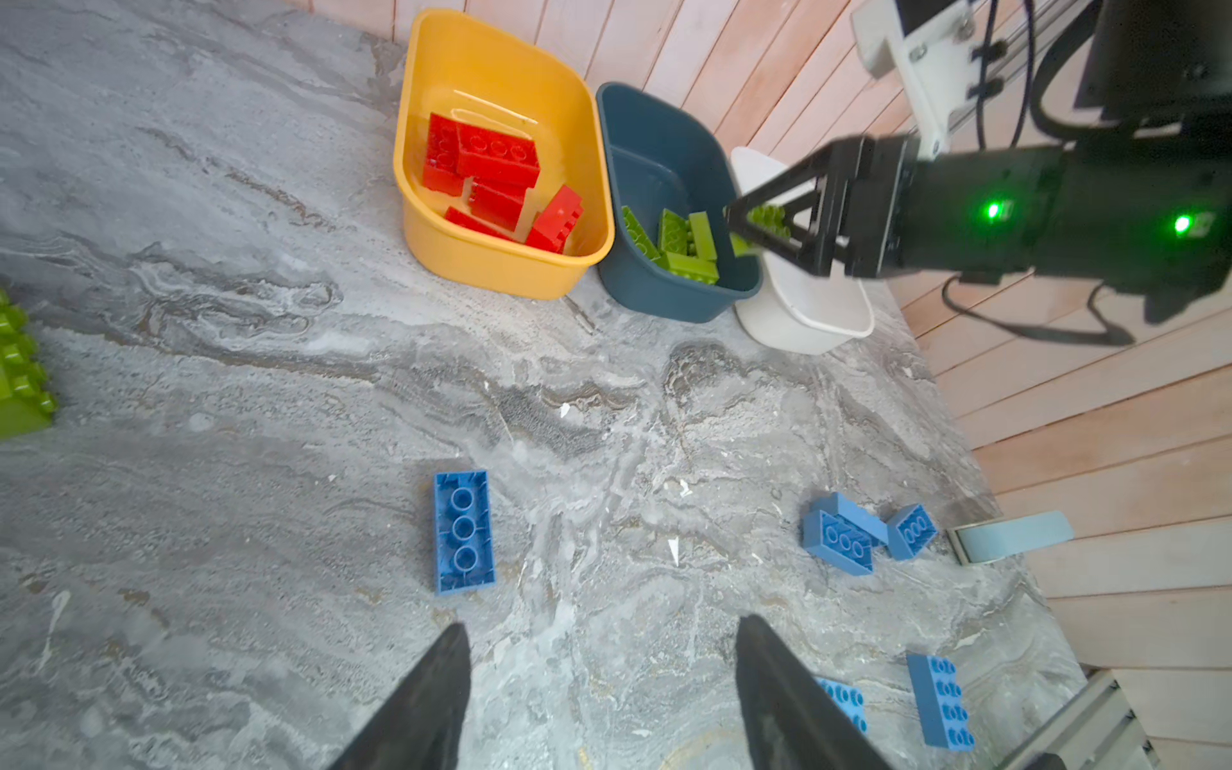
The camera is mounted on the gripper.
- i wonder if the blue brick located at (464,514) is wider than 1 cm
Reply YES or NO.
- YES.
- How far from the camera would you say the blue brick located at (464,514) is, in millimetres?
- 253 mm.
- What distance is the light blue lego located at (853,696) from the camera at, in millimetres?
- 334 mm.
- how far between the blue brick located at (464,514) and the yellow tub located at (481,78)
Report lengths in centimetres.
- 38.8 cm.
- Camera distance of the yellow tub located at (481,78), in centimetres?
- 41.6 cm.
